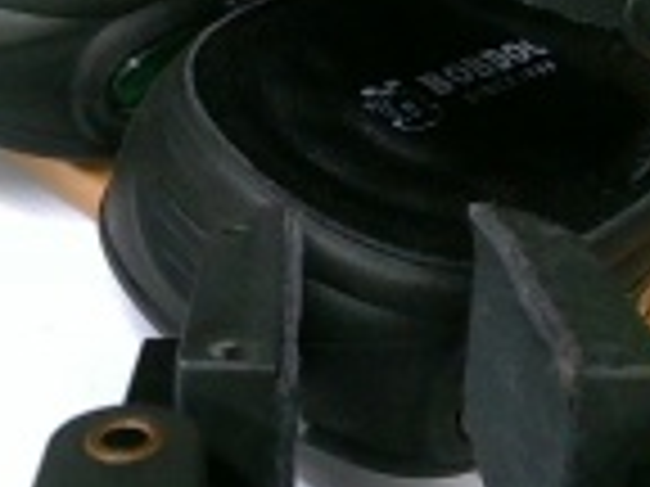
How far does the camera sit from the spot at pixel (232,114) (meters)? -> 0.106 m
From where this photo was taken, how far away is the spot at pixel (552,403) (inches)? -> 2.9 in
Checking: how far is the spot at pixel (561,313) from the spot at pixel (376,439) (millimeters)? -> 32 mm
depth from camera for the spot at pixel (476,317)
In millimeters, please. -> 93 mm
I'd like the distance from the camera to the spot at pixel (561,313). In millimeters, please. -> 78 mm
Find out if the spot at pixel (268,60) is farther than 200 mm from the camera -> No
